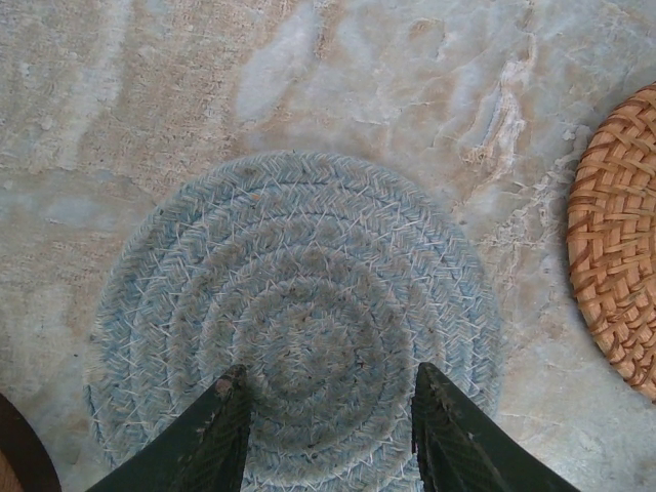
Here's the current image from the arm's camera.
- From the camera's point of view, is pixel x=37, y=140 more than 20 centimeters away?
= No
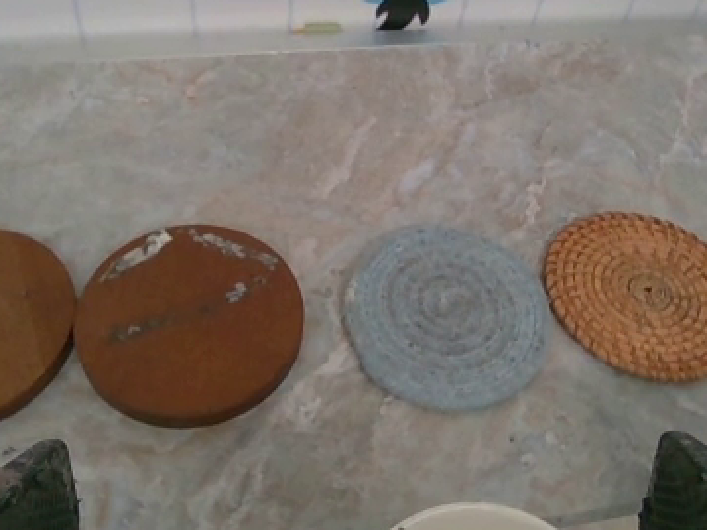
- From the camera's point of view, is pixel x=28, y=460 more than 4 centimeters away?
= Yes
